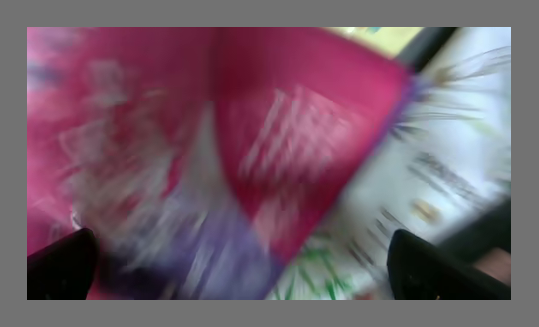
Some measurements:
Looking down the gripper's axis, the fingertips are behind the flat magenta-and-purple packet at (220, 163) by 32 mm.
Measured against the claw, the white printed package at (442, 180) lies right.
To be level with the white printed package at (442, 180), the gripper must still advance 30 mm.
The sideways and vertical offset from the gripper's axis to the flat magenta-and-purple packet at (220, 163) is 7 mm to the left and 14 mm up.
